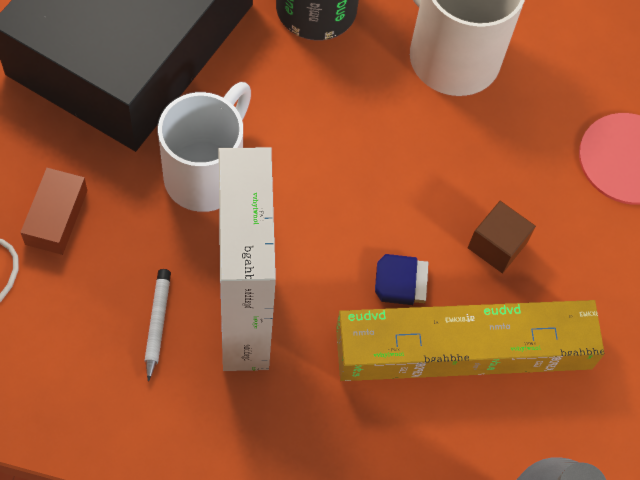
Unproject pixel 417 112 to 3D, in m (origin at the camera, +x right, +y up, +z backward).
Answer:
(0.086, 0.112, -1.077)

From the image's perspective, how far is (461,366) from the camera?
956mm

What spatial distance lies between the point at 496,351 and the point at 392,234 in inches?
5.60

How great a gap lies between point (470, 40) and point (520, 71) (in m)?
0.109

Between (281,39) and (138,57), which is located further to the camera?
(281,39)

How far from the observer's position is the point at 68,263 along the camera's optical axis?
39.25 inches

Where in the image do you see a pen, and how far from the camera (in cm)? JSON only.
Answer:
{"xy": [157, 321], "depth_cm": 96.9}

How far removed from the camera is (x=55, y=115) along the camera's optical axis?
1.054m

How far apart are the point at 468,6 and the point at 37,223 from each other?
0.425 meters

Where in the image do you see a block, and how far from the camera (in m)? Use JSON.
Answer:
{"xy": [501, 236], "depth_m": 0.991}

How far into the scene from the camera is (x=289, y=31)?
1.105 metres

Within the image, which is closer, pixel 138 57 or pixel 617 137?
pixel 138 57

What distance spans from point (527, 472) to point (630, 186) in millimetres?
342

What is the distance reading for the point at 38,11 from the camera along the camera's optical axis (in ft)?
3.299

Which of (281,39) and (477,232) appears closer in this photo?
(477,232)

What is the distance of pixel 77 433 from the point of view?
36.95 inches

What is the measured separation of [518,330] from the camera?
0.955m

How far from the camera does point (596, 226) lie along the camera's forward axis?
3.416ft

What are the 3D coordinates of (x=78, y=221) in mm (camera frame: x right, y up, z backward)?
(-200, 15, -1013)
